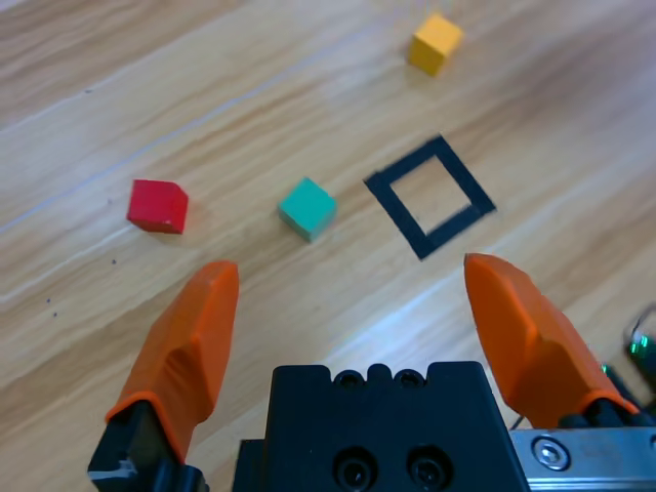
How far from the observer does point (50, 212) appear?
40.6 cm

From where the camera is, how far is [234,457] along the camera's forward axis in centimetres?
35.8

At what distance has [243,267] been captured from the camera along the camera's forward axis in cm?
39.9

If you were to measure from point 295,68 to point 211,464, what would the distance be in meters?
0.414

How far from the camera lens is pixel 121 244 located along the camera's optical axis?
401 millimetres

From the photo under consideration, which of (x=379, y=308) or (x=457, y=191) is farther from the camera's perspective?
(x=457, y=191)

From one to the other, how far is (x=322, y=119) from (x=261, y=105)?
68 mm

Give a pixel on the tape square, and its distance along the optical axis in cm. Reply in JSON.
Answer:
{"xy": [431, 196], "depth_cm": 42.2}

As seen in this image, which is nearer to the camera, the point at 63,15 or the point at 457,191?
the point at 457,191

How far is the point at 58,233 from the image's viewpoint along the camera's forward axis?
40.1cm

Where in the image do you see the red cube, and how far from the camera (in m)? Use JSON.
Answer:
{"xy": [158, 204], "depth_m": 0.368}

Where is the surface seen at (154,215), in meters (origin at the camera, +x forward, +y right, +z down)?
(0.366, -0.157, -0.030)

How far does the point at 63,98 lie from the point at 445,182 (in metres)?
0.425

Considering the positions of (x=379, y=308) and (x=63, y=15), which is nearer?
(x=379, y=308)

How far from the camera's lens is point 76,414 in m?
0.362

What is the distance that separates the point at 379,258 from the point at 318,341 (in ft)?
0.333

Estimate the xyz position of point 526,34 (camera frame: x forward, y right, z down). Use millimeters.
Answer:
(474, 237, -256)

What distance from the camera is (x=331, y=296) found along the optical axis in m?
0.394

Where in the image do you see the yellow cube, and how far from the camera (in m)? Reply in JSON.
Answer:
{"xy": [435, 43], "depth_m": 0.421}

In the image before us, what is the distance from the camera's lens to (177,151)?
42.6 cm

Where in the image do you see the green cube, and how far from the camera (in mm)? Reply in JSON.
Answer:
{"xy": [306, 209], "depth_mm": 372}
